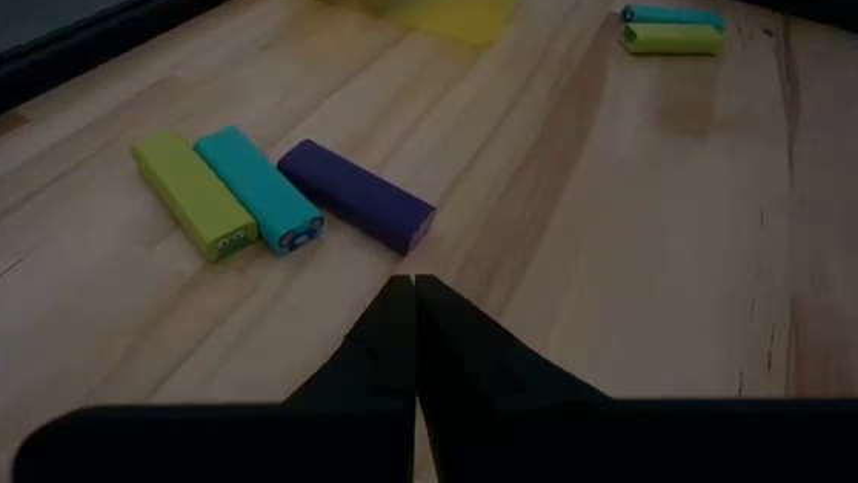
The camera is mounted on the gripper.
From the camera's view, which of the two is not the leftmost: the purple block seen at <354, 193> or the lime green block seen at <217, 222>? The purple block.
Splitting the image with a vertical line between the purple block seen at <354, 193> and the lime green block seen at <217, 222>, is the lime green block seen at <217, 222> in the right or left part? Left.
